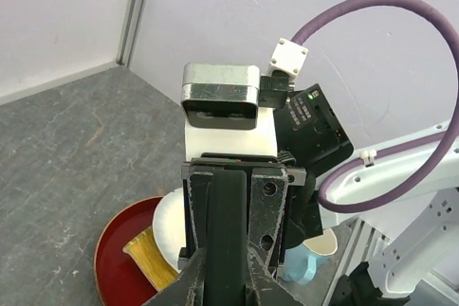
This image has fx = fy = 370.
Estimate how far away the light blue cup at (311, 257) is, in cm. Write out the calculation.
Real span ≈ 10.6 cm
Edge pixels: (282, 274), (336, 245)
Span in the image = √((336 - 282)² + (274 - 245)²) = 61 px
Depth = focal length · real span / span in the image = 370 · 10.6 / 61 = 64.3 cm
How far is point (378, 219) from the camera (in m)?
0.884
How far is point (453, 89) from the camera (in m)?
0.672
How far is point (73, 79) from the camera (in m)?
0.824
